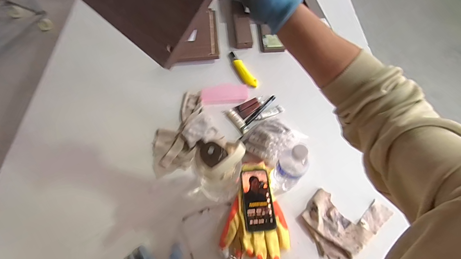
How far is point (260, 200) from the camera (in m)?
0.59
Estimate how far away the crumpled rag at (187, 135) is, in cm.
69.5
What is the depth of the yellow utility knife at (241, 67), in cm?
82.1
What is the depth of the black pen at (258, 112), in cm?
73.5
